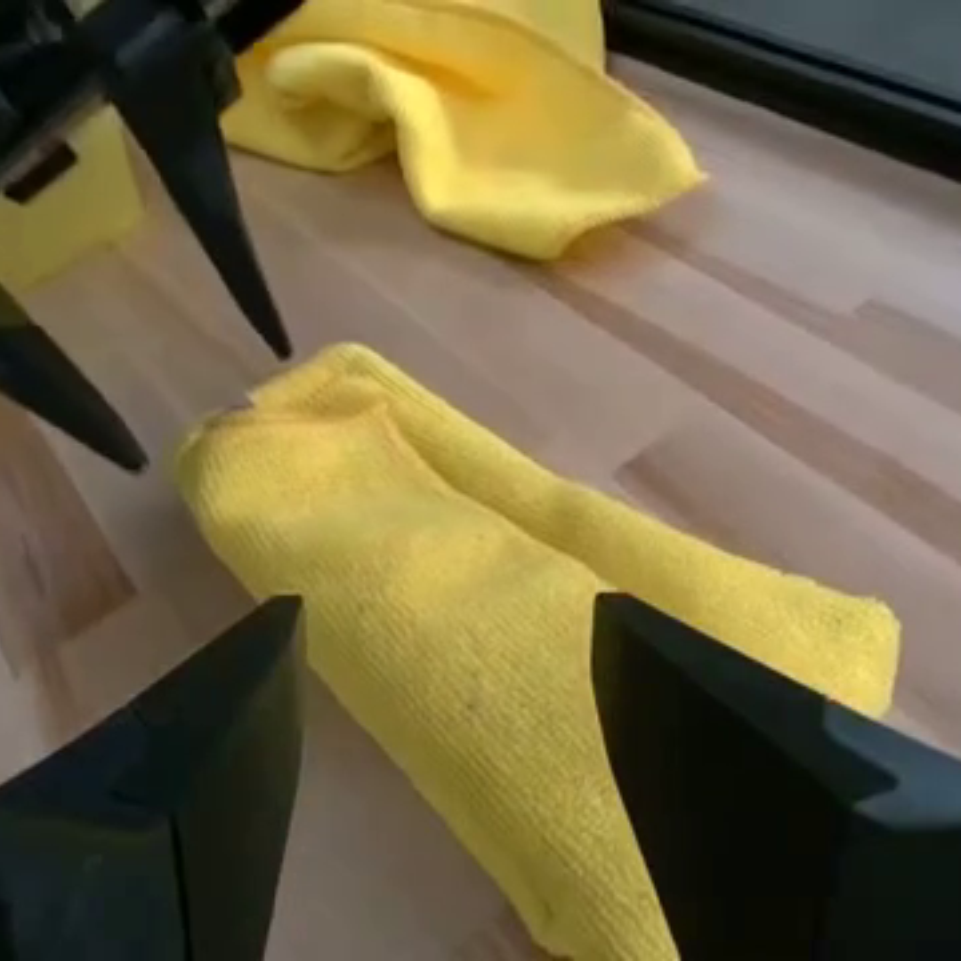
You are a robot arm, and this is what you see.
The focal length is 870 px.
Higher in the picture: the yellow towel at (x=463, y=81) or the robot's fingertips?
The yellow towel at (x=463, y=81)
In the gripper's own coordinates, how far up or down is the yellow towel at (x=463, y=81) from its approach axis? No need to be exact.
Up: 9 cm
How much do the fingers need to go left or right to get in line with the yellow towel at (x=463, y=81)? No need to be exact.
Right: 3 cm
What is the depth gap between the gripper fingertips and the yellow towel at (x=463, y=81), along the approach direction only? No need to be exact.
Approximately 32 cm
